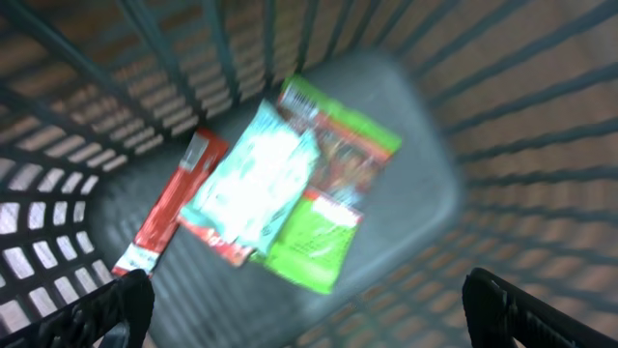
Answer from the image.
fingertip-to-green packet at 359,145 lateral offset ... Right 5.1 cm
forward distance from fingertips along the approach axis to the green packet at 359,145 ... 23.4 cm
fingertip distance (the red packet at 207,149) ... 24.0 cm
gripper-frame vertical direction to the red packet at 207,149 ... Down
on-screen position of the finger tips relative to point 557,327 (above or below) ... Above
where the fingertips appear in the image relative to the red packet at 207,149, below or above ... Below
